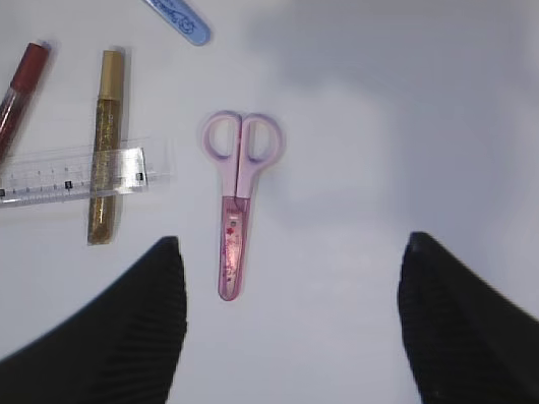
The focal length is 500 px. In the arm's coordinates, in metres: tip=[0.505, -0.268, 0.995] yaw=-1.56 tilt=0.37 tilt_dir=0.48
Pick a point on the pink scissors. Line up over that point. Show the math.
Pink scissors: at (236, 209)
Going straight down, the gripper lands at: (337, 151)
Offset right in the image: about -0.065 m
Offset up in the image: about -0.038 m
Image right, in the arm's axes = (cos(yaw), sin(yaw)) = (cos(-1.56), sin(-1.56)) = (0.011, -1.000)
Image up, in the arm's axes = (-sin(yaw), cos(yaw)) = (1.000, 0.011)
Move = offset right * image right + offset up * image up = -0.065 * (0.011, -1.000) + (-0.038) * (1.000, 0.011) = (-0.039, 0.065) m
New position = tip + move = (0.505, -0.268) + (-0.039, 0.065) = (0.466, -0.203) m
Length of the move = sqrt((-0.039)^2 + 0.065^2) = 0.076 m
Lined up already (within 0.02 m)? 0.076 >= 0.02, so no
